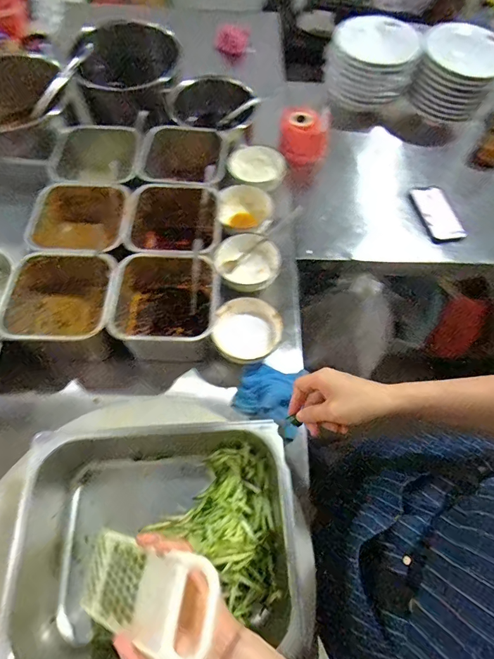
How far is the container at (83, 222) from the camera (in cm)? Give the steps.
Edge pixels: (31, 214), (123, 218)
Real size ≈ 16.9 cm
Size in the image = sqrt((123 - 31)^2 + (218 - 214)^2) = 92 px
Focal length ≈ 390 px
Depth = focal length * real size / size in the image = 390 * 16.9 / 92 = 71.6 cm
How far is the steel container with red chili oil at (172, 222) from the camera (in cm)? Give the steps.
Edge pixels: (125, 222), (219, 222)
Real size ≈ 17.2 cm
Size in the image = 219 - 125 = 94 px
Depth = focal length * real size / size in the image = 390 * 17.2 / 94 = 71.4 cm
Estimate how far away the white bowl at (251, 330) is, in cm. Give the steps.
Edge pixels: (211, 331), (283, 330)
Real size ≈ 12.1 cm
Size in the image = sqrt((283 - 211)^2 + (331 - 330)^2) = 72 px
Depth = focal length * real size / size in the image = 390 * 12.1 / 72 = 65.5 cm
